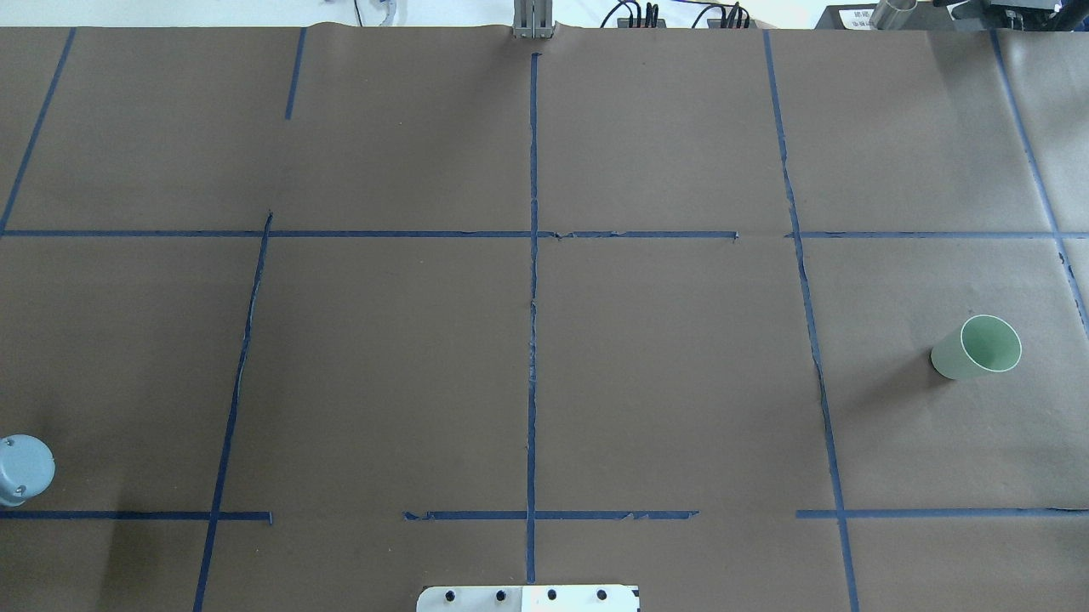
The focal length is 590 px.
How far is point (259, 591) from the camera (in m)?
0.719
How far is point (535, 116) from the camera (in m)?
0.973
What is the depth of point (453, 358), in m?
0.829
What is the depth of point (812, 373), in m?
0.823
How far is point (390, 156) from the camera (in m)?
0.944
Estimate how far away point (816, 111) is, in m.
0.980
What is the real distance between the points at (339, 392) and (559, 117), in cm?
55.2
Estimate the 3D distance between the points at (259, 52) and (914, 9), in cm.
117.5
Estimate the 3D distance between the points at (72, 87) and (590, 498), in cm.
106.8
